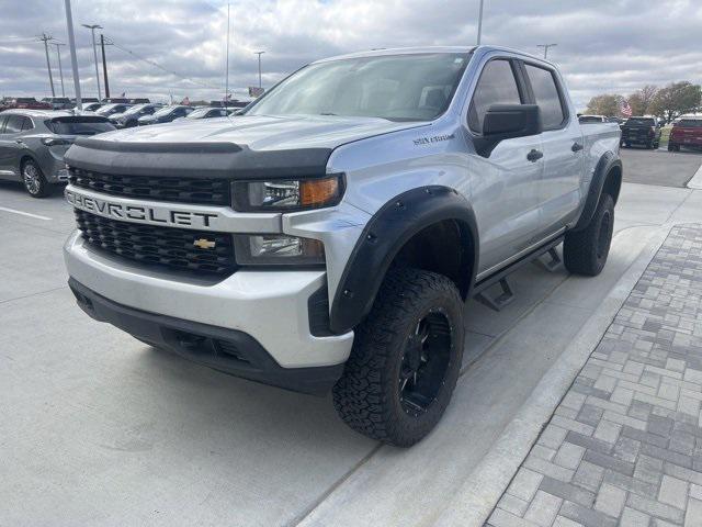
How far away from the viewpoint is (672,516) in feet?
7.38

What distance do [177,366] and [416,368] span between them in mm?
1591

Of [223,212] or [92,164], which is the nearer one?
[223,212]

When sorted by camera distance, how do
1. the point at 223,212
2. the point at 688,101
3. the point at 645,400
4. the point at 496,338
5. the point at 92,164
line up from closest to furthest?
the point at 223,212 → the point at 92,164 → the point at 645,400 → the point at 496,338 → the point at 688,101

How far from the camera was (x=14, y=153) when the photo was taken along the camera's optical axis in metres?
10.0

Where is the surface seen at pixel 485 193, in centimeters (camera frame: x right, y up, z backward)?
(74, 38, -312)

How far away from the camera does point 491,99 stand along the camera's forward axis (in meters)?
3.41

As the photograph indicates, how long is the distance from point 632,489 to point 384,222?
5.03 ft

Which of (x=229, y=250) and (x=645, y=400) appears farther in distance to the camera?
(x=645, y=400)

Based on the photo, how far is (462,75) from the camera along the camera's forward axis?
3.19 metres

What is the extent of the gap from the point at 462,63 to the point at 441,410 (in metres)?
1.96

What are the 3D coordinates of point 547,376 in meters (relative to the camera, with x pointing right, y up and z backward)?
(1.18, -0.67, -3.40)

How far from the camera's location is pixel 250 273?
2.15m

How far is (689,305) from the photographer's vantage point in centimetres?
465

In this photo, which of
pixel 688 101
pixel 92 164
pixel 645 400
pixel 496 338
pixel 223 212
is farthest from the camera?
pixel 688 101

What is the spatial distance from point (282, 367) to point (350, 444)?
2.56ft

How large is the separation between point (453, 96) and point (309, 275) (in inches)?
59.9

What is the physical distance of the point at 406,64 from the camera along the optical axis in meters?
3.47

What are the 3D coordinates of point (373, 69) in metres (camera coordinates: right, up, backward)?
(0.14, 1.20, -3.54)

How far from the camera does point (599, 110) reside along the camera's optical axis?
7156 cm

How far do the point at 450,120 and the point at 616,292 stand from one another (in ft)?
9.56

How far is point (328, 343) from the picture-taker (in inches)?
86.1

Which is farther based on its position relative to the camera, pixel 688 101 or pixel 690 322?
pixel 688 101
